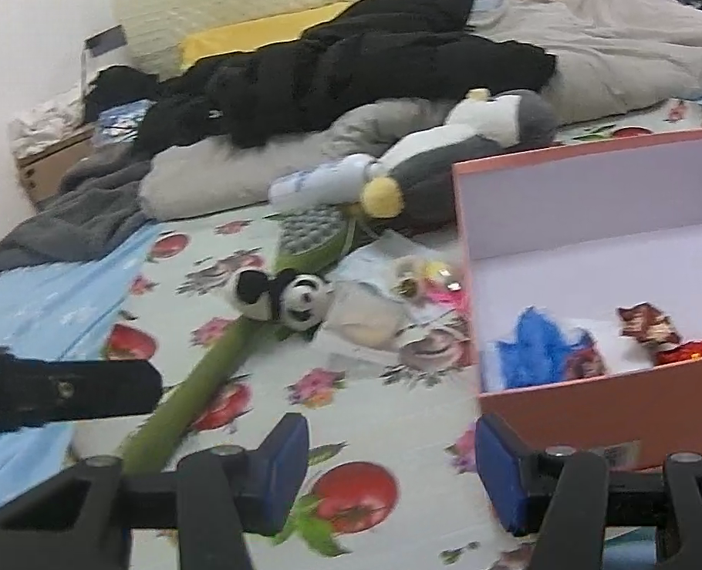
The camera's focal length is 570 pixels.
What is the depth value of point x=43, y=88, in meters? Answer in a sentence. Point x=43, y=88 sits 1.913 m from the camera.
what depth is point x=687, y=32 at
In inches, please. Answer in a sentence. Seen from the camera, point x=687, y=32 lies at a depth of 39.5 in.
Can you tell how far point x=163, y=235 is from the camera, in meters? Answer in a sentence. From the lens, point x=163, y=235 is about 0.898 m away.
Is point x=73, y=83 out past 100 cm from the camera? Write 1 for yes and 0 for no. 1
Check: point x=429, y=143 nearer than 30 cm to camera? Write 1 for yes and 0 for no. 0
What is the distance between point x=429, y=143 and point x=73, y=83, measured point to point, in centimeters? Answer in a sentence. A straight line from point x=429, y=143 to point x=73, y=83 would be 192.4 cm long.
